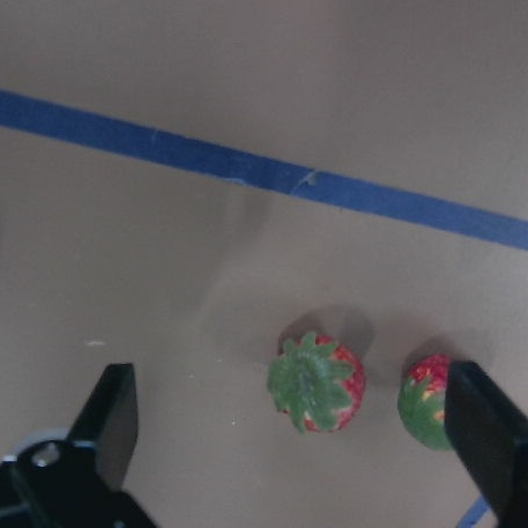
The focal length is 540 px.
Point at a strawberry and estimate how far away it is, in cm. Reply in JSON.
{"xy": [317, 377], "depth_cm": 16.7}
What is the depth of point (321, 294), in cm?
18.0
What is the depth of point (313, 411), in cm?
16.7
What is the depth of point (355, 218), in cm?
16.7
